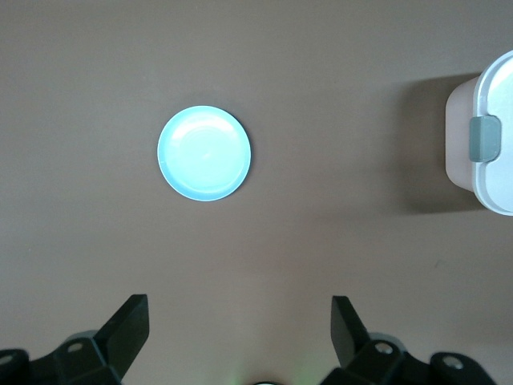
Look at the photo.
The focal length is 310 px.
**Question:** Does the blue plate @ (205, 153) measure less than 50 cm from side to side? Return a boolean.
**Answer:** true

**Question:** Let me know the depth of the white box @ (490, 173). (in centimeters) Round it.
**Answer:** 45

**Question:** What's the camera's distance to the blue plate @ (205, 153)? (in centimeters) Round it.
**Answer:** 62

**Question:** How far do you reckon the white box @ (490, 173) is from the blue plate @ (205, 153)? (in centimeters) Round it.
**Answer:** 48

